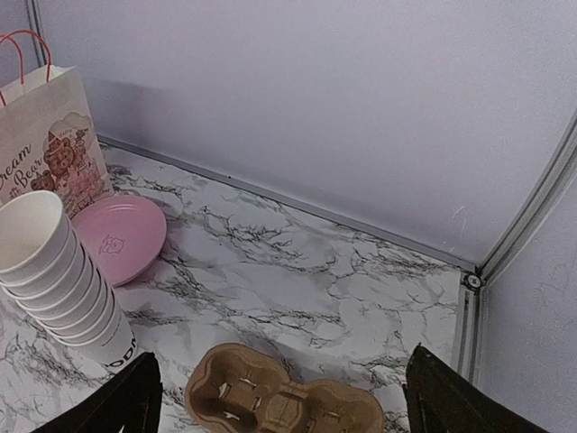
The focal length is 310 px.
Q: In top-left-origin pixel coordinates, would checking whether the y of the paper cup seen at (47, 298) exceeds the y of the top cup seen at (34, 225) return true?
A: yes
Q: Turn the image a quarter turn anticlockwise: which of the top cup seen at (34, 225) or the paper cup seen at (47, 298) is then nearer the right-hand edge?
A: the paper cup
